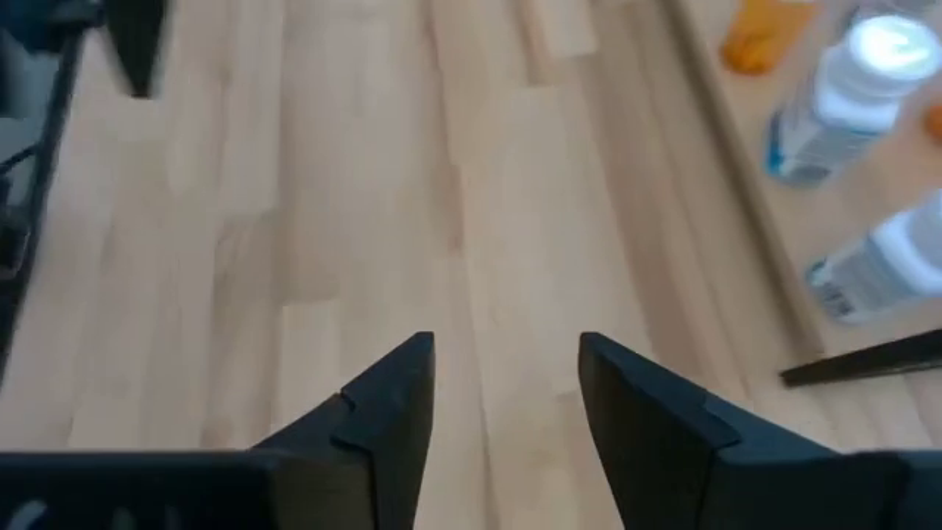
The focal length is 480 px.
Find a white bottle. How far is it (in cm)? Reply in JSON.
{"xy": [835, 118], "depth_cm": 23.8}
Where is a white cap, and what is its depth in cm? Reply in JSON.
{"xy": [888, 53], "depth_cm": 21.8}
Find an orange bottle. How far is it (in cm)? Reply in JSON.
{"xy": [770, 22], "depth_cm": 28.6}
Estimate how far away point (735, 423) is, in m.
0.06
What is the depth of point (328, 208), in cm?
36.3
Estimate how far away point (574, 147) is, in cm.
36.5
